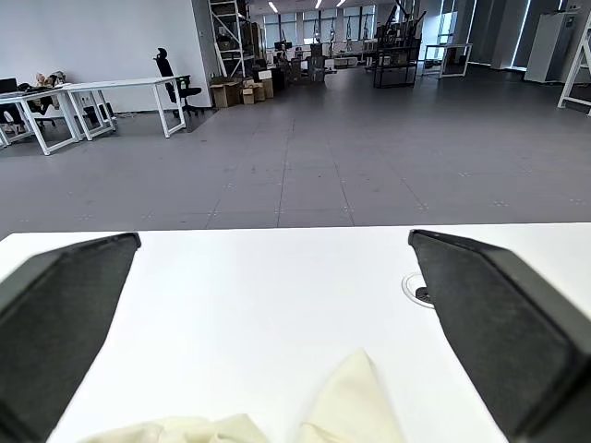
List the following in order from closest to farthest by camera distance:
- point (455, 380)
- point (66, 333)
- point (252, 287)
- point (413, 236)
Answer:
point (66, 333), point (413, 236), point (455, 380), point (252, 287)

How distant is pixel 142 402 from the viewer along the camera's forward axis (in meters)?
0.274

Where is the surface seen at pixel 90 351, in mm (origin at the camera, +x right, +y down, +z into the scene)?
(-54, 30, 74)

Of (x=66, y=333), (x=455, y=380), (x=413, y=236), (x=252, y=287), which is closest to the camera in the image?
(x=66, y=333)

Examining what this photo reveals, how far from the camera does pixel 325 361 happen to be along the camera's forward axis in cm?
29.8

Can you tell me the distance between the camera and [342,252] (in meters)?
0.461

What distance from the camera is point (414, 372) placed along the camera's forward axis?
11.08 inches

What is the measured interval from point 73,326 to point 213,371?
26.4cm

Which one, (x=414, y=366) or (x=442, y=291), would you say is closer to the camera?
(x=442, y=291)

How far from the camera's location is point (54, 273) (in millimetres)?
62

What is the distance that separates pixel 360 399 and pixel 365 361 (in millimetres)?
40

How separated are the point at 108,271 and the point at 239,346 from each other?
0.267 metres

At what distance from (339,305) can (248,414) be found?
16.6cm

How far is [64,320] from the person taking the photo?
0.064 m

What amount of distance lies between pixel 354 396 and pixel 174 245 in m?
0.390

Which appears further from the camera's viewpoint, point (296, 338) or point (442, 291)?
point (296, 338)

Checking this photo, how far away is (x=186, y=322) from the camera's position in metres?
0.359

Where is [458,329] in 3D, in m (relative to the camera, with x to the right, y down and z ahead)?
(0.043, 0.025, 0.074)

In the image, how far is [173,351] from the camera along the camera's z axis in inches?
12.75

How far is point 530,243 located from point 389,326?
29.9 cm

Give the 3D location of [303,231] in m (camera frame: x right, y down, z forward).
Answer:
(0.015, -0.010, 0.520)

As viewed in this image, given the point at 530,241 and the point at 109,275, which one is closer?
the point at 109,275

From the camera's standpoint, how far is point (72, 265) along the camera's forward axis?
0.068 m
